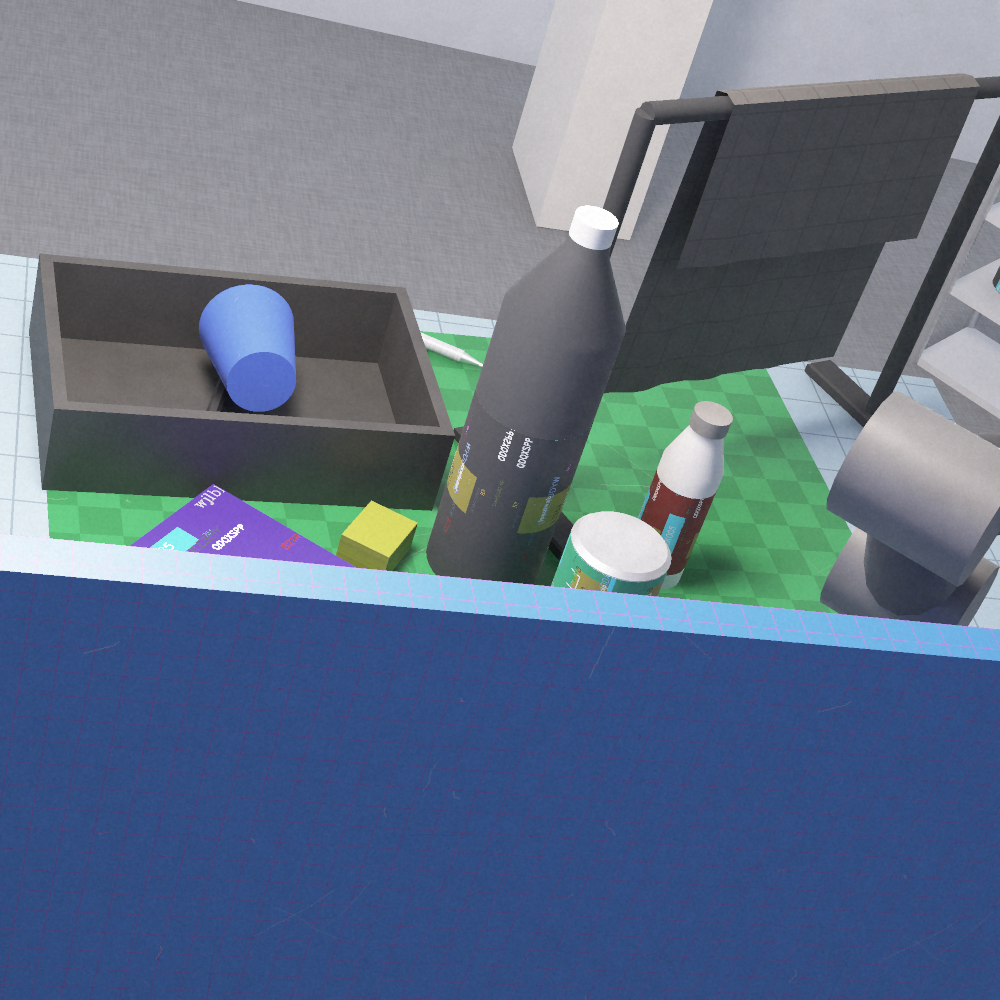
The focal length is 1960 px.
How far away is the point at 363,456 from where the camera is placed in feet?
4.858

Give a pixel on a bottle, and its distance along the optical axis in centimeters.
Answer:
(687, 484), 146.6 centimeters

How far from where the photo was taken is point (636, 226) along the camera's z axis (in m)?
3.480

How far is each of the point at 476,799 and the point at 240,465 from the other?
2.253ft

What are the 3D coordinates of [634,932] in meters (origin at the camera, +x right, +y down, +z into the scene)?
(0.061, 0.197, 0.890)

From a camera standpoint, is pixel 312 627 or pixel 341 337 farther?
pixel 341 337

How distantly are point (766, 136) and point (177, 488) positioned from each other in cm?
50.8

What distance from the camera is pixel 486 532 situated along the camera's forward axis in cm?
142.6

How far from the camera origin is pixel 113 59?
3.460 meters

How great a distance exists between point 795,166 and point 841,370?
39.4 centimetres

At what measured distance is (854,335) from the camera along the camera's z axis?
337.7cm

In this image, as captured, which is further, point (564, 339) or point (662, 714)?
point (564, 339)

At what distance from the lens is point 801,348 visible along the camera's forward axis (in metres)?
1.694

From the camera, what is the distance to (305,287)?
62.97 inches

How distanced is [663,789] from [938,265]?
0.976 metres

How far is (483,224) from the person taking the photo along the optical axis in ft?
10.971

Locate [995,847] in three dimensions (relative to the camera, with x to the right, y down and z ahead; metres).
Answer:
(0.225, 0.158, 0.890)

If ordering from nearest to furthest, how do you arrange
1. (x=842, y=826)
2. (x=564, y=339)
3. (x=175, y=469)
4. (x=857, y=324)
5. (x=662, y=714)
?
(x=662, y=714)
(x=842, y=826)
(x=564, y=339)
(x=175, y=469)
(x=857, y=324)
